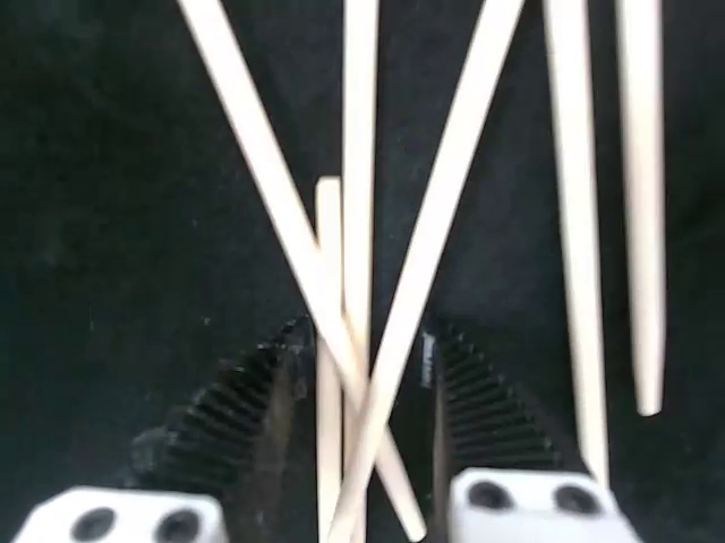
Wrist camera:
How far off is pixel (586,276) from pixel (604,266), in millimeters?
6
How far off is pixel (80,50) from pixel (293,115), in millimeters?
42
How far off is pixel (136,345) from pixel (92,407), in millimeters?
22
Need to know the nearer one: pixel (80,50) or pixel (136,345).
pixel (80,50)
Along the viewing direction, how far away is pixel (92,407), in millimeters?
127
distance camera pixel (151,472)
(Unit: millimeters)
82
